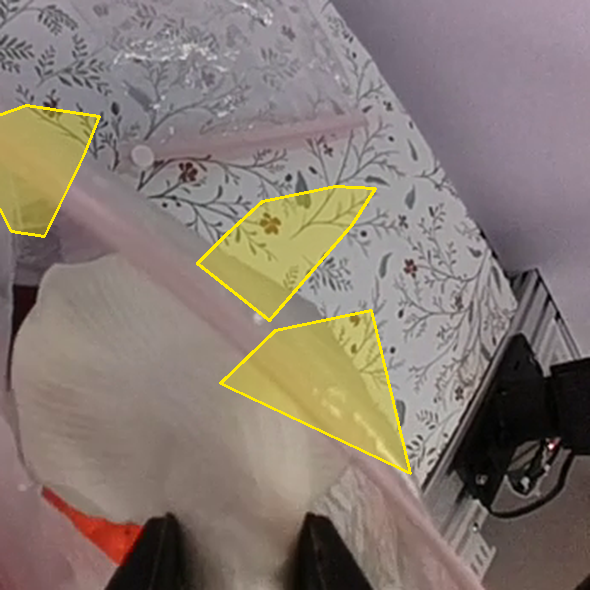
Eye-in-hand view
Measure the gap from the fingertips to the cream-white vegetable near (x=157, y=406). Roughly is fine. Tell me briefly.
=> Measured at the fingertips, my distance to the cream-white vegetable near (x=157, y=406) is 32 millimetres.
